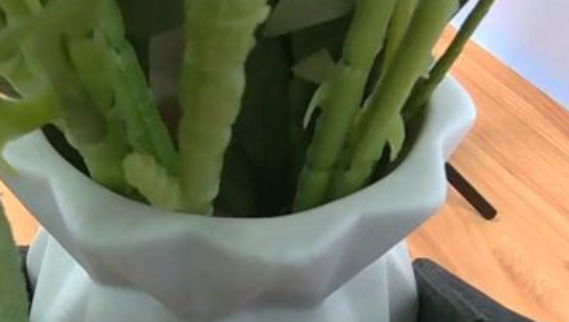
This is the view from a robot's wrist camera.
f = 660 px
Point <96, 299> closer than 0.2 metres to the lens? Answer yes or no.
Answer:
yes
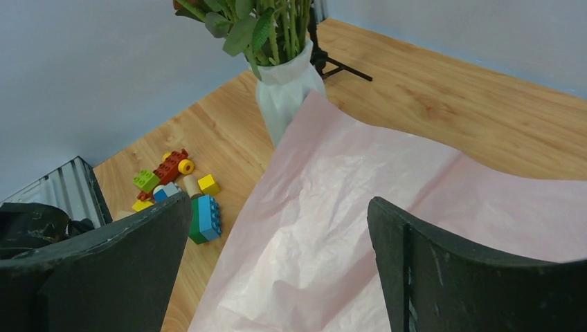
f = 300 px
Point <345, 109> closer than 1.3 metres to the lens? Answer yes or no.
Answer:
yes
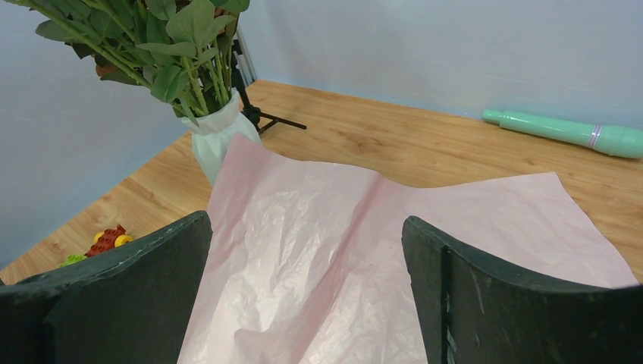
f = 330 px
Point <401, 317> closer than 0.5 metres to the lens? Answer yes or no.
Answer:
yes
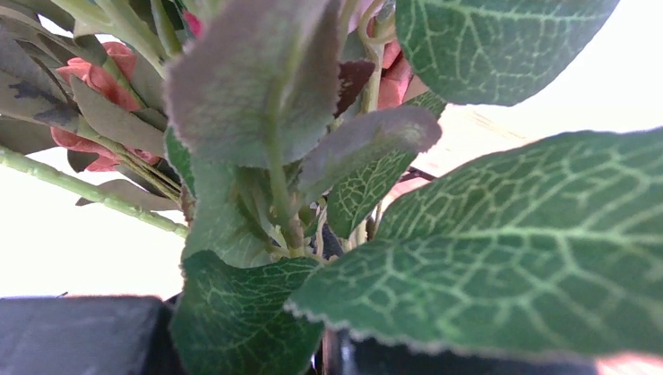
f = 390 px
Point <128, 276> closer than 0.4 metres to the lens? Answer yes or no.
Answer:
no
